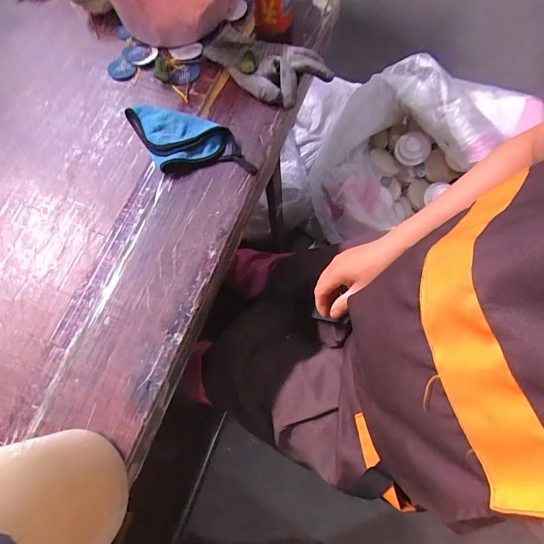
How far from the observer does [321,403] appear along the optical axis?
1.617ft

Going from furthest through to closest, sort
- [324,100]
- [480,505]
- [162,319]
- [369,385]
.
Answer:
1. [324,100]
2. [162,319]
3. [369,385]
4. [480,505]

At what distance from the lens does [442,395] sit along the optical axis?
232mm

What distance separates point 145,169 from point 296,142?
0.508 meters

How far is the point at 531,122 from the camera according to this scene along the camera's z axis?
2.331ft

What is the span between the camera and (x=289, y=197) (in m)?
0.934

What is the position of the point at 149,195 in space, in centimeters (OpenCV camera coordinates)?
(-18.2, -11.3, 50.9)

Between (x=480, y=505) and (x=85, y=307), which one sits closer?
(x=480, y=505)

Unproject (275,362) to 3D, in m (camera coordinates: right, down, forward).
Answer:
(0.007, 0.161, 0.610)

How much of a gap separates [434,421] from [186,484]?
2.973 ft

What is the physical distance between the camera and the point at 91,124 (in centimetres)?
54.4

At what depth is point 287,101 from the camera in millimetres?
520

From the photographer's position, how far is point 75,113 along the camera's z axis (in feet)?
1.840

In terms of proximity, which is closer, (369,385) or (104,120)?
(369,385)

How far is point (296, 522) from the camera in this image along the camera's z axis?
92.8 centimetres

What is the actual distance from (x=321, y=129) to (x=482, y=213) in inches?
27.77

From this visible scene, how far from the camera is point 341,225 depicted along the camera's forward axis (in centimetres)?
73.7

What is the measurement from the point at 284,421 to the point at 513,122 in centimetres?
83.1

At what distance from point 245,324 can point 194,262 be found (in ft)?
0.691

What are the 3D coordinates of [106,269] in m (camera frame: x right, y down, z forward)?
(-0.230, -0.004, 0.479)

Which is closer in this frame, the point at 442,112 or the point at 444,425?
the point at 444,425

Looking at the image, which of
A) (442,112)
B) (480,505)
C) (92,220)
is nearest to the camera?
(480,505)

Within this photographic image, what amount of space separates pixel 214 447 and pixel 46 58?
980 mm
